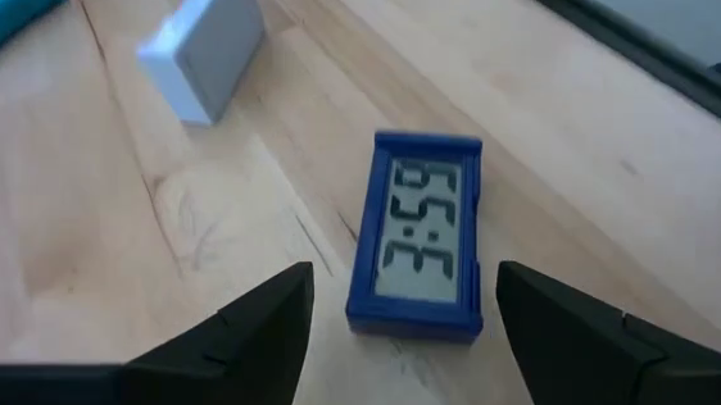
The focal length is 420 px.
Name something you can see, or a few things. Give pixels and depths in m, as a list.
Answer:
- clock (420, 247): 0.117 m
- teal block (3, 7): 0.200 m

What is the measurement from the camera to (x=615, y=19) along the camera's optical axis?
174mm

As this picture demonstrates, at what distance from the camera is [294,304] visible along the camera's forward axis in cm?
8.6

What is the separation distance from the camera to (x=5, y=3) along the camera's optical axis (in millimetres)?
200

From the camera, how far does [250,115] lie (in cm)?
16.6

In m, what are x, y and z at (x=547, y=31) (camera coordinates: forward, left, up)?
(0.178, -0.081, 0.075)

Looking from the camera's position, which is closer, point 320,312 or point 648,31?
point 320,312

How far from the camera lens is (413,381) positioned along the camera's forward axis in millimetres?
110

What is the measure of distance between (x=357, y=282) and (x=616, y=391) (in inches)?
2.50

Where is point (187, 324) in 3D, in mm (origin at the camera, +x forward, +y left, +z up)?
(123, 51, -36)

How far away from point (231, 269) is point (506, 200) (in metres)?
0.091

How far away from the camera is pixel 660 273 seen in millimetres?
119

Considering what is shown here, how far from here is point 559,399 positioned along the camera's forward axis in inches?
3.04

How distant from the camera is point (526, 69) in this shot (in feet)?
0.547

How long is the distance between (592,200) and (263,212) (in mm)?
109

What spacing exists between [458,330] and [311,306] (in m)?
0.037

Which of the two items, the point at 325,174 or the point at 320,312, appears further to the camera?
the point at 325,174

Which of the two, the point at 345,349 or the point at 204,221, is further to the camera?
the point at 204,221
